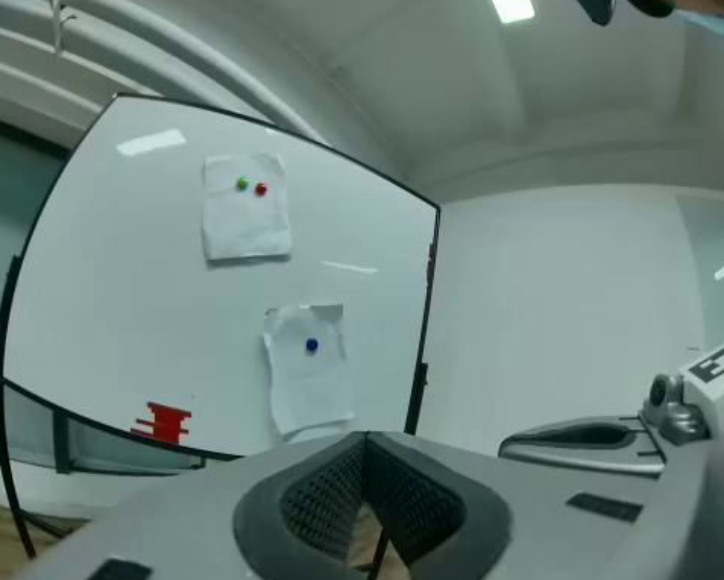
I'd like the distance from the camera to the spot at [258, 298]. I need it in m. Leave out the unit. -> 0.515
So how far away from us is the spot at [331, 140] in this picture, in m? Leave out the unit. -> 1.791
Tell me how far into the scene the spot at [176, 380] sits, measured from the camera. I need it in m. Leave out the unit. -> 0.399
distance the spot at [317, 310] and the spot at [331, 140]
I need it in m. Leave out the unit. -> 1.809
